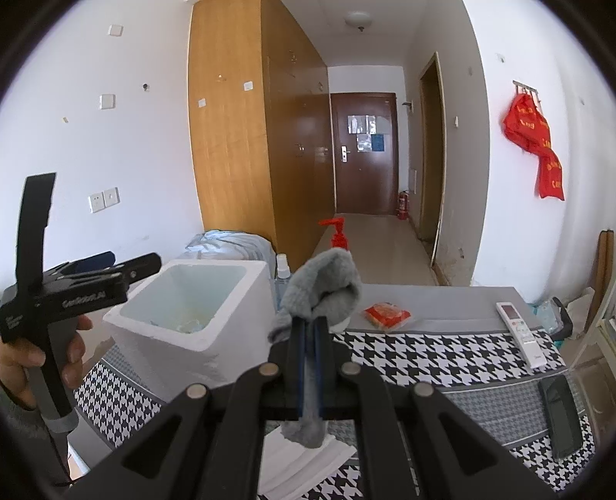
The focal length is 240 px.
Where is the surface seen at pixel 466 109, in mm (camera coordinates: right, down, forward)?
(1013, -974, 1017)

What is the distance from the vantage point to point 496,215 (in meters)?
0.984

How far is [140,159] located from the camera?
0.978 metres

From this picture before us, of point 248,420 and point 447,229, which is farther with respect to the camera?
point 447,229

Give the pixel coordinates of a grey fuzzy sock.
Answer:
(323, 286)

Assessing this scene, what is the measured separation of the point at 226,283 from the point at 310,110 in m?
2.393

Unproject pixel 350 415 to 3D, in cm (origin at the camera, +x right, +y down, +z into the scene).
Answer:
(1.4, 5.0, 6.3)

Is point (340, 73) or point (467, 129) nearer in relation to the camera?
point (467, 129)

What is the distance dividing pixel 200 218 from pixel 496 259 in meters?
2.002

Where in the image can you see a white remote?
[521,330]

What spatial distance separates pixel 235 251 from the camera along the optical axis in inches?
52.87

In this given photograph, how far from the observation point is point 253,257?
1.365m

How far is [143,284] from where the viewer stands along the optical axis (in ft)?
0.913

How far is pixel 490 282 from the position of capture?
1.154 metres

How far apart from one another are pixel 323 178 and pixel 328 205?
49.8cm

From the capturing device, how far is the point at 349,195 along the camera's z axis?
3699mm

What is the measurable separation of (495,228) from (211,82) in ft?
6.425

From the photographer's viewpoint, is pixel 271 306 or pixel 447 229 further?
pixel 447 229

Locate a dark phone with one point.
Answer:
[562, 415]

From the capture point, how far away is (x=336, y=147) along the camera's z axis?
3.408 m

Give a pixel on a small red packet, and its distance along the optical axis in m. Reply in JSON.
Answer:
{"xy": [387, 313], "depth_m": 0.406}
